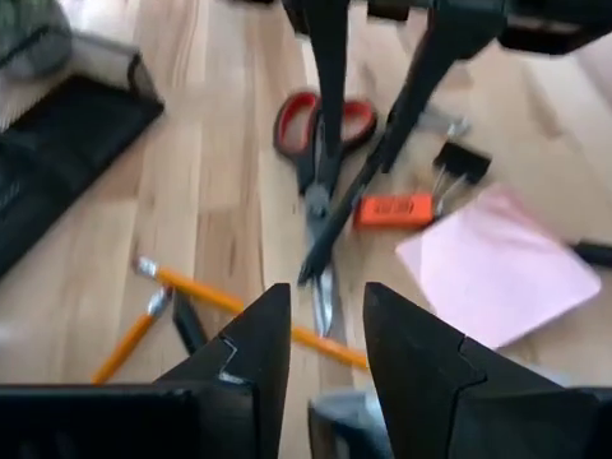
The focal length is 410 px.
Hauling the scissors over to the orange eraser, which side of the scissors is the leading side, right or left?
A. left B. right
B. right

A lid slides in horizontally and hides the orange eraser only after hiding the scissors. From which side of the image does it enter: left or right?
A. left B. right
A. left

